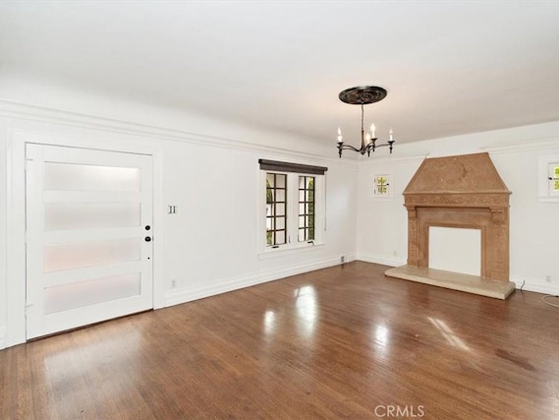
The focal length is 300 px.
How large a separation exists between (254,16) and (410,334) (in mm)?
3292

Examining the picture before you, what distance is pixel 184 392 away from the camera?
232cm

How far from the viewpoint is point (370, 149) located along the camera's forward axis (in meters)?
3.71

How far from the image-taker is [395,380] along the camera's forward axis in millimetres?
2393

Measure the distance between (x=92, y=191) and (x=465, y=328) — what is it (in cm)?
463

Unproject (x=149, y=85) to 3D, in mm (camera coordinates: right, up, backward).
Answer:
(-1372, 1327, -3242)

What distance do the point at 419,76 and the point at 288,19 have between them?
1.58 m

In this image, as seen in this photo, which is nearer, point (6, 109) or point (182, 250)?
point (6, 109)

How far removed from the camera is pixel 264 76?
296cm

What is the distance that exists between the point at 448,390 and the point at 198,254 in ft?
11.4

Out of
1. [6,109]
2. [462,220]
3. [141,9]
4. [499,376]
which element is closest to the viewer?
[141,9]

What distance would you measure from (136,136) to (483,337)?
4717mm

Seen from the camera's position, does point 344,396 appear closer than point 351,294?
Yes

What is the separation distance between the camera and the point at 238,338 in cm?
319

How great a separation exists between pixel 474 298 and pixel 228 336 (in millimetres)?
3618

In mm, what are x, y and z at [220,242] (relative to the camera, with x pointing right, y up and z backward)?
(-928, -515, -4802)

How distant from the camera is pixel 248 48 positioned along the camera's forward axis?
2434 millimetres

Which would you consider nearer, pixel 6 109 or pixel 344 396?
pixel 344 396

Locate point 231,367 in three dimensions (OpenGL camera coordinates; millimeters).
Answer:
(-418, -1381, -2651)

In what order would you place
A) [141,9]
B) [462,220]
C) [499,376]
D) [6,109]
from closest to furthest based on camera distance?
[141,9] < [499,376] < [6,109] < [462,220]

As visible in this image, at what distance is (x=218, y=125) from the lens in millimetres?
4606

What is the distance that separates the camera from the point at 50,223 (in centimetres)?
342

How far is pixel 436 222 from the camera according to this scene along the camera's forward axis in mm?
5750
